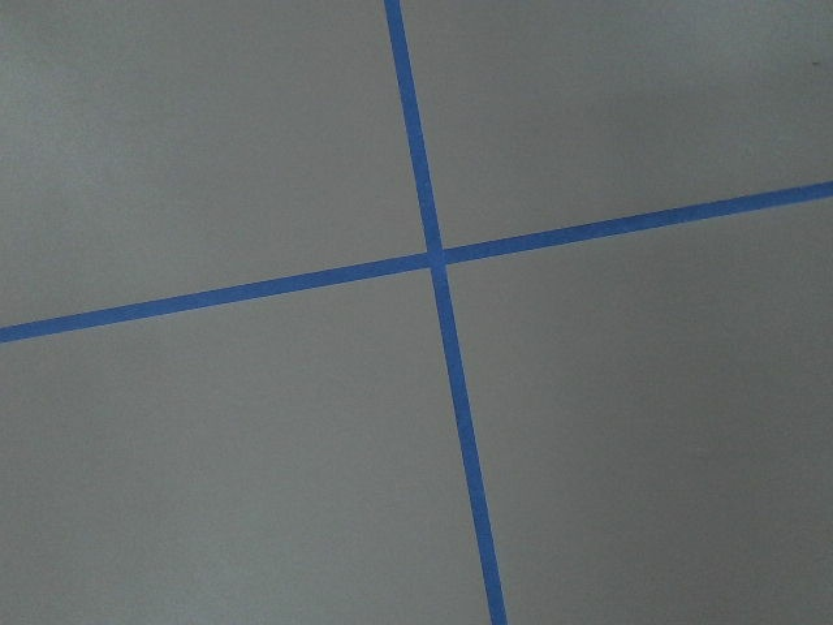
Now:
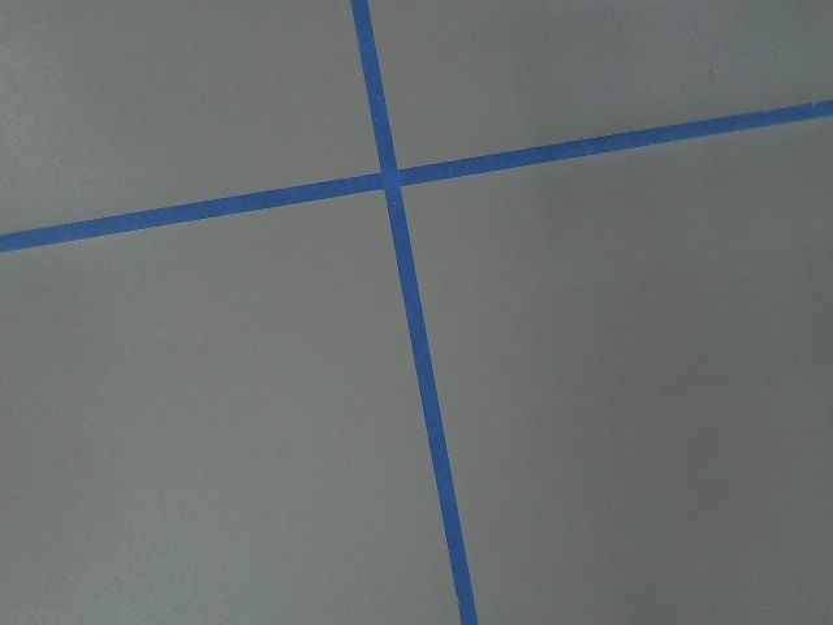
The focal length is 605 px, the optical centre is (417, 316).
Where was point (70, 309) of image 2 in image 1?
[154, 375]
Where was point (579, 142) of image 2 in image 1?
[615, 221]
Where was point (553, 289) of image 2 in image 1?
[590, 361]
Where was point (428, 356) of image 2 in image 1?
[470, 422]
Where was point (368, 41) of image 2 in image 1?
[417, 133]
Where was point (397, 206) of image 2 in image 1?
[442, 283]
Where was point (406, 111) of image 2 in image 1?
[451, 196]
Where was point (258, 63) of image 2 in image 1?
[318, 156]
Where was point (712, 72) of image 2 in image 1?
[748, 150]
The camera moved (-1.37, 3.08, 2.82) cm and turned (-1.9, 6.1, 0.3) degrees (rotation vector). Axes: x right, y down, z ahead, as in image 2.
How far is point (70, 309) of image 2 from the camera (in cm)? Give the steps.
Match in image 1: (154, 375)
Lens distortion: small
Without the rotation = (154, 375) rotated by (1.9, -6.1, -0.3) degrees = (75, 359)
Disparity in y = 359 - 309 = 50 px
Pixels from centre = 359 - 316 = 43 px
Depth = (focal length · move down - pixels from centre · move ahead) / disparity = (605 · 3.08 - 43 · 2.82) / 50 = (1863.4 - 121.26) / 50 = 1742.14 / 50 = 34.8 cm
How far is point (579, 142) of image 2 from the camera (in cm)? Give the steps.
Match in image 1: (615, 221)
Lens distortion: small
Without the rotation = (615, 221) rotated by (1.9, -6.1, -0.3) degrees = (546, 202)
Disparity in y = 202 - 142 = 60 px
Pixels from centre = 202 - 316 = -114 px
Depth = (focal length · move down - pixels from centre · move ahead) / disparity = (605 · 3.08 - (-114) · 2.82) / 60 = (1863.4 - (-321.48)) / 60 = 2184.88 / 60 = 36.4 cm
